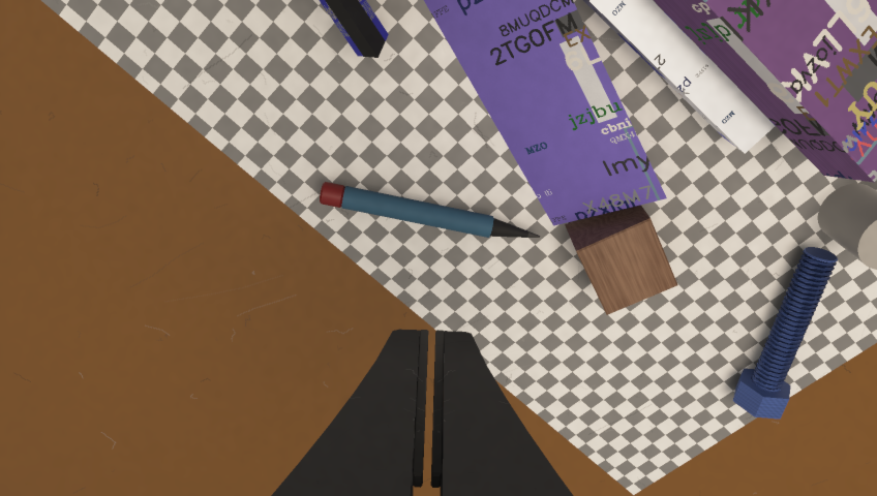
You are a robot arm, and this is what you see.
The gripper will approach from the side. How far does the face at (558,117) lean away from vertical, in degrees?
61

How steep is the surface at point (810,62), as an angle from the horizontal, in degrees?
18

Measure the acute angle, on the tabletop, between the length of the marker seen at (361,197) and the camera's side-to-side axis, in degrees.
13

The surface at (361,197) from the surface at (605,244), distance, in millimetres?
117

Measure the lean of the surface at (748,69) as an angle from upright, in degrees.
18

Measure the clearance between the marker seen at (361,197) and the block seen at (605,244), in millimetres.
13

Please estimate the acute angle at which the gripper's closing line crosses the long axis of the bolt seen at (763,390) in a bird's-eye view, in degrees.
86

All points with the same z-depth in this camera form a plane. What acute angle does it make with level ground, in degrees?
27

